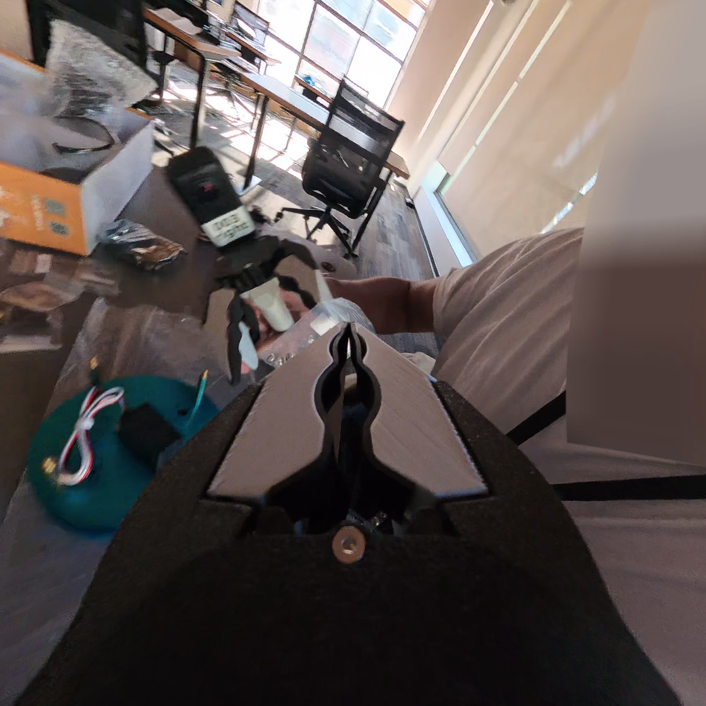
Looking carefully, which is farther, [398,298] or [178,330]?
[398,298]

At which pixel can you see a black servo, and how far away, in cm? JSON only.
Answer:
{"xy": [147, 428], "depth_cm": 20.6}

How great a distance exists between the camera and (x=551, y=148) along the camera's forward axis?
2.382m

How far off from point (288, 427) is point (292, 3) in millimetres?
6767

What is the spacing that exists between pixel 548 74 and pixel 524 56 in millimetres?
925

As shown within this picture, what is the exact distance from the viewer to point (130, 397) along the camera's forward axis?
0.244 m

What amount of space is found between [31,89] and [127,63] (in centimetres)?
13.9

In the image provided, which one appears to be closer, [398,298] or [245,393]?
[245,393]

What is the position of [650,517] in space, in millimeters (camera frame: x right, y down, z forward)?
(215, 119, 214)

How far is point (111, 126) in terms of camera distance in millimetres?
443

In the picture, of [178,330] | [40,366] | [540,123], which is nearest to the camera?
[40,366]

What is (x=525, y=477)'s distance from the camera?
0.067m

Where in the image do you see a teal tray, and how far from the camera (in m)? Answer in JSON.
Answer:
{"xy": [84, 508], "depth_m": 0.189}

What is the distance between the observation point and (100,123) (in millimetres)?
426

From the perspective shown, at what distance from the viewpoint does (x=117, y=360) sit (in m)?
0.300

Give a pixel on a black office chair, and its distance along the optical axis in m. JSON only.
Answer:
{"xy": [351, 160], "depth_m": 1.991}

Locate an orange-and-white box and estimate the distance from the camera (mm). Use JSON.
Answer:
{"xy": [42, 210], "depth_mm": 318}

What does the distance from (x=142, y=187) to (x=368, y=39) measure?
6114 mm

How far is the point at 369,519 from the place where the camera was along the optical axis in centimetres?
43.0

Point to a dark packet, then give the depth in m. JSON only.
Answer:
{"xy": [141, 244], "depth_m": 0.397}

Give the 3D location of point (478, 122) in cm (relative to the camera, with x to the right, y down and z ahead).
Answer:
(163.0, -298.5, 384.4)

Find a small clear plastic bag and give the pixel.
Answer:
(305, 338)

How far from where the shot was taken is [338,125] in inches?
72.88
